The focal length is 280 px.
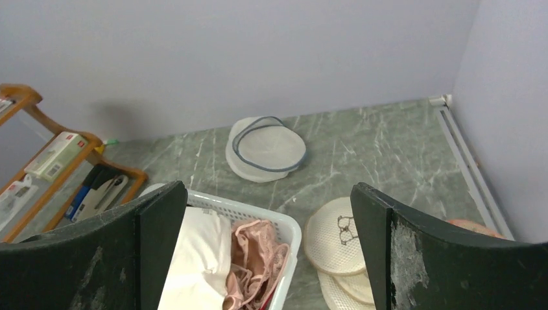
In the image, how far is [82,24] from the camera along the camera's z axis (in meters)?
0.594

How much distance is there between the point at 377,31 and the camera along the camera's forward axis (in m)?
0.574

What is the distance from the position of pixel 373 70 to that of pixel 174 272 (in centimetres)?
58.0

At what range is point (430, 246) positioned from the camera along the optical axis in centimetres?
7.1

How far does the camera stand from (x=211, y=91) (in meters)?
0.717

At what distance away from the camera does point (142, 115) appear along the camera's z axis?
0.796 m

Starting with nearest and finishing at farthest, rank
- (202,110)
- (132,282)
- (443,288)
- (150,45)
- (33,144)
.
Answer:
(443,288) < (132,282) < (150,45) < (202,110) < (33,144)

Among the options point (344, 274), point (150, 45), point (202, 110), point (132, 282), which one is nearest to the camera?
point (132, 282)

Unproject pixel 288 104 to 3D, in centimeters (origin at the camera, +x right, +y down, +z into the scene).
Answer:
(3.7, -13.3, 73.6)

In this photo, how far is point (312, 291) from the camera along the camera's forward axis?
0.485 meters

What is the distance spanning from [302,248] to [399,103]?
1.433ft

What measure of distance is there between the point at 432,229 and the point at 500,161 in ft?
1.878

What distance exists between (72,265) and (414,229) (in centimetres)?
9.1

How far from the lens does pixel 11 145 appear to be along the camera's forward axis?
818 mm

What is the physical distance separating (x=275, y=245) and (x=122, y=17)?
0.547 meters

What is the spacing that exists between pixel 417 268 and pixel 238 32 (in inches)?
23.67

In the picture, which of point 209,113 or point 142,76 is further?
point 209,113

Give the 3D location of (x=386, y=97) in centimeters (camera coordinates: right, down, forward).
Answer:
(28.5, -14.5, 70.4)

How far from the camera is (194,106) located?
75.9 centimetres

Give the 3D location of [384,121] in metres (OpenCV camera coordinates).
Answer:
(0.268, -0.081, 0.679)

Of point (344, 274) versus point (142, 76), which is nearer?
point (344, 274)

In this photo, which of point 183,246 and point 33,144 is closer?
point 183,246

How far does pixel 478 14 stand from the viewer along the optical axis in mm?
523
